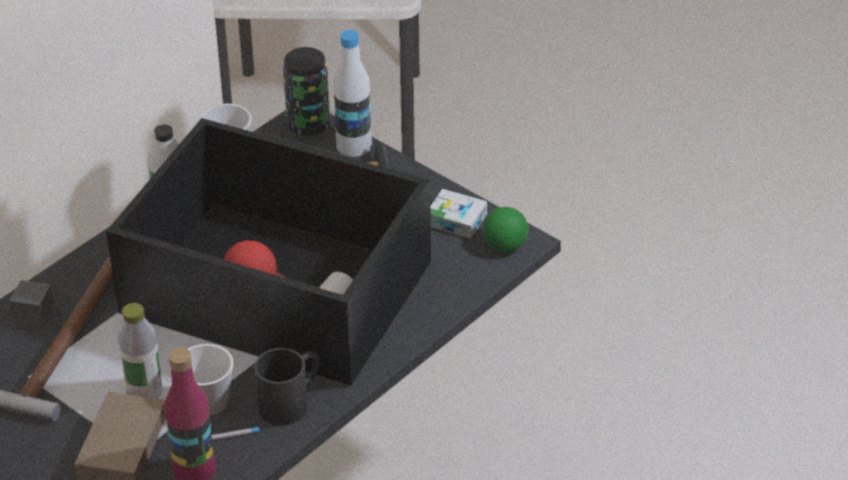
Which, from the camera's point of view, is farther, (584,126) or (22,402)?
(584,126)

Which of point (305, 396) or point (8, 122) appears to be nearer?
point (305, 396)

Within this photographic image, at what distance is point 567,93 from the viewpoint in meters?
4.54

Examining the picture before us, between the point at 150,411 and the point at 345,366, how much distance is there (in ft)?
0.96

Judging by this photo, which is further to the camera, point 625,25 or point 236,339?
point 625,25

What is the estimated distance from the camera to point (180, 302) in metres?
3.03

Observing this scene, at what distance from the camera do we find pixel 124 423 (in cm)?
289.3

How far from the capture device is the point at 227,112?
3.37 meters

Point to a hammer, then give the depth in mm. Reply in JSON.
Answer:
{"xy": [56, 353], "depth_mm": 3018}

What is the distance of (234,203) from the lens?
3.28m

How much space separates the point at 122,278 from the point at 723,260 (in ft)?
4.94

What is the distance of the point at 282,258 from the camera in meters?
3.20

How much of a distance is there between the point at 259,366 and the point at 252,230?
388mm

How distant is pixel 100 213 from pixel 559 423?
3.084 ft

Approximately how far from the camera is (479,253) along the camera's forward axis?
3.21 m

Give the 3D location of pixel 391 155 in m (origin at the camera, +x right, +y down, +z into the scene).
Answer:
(-0.055, -0.144, 3.404)

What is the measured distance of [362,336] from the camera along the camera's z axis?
9.777ft

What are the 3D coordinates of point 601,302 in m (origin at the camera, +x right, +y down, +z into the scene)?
(0.356, 0.125, 4.020)
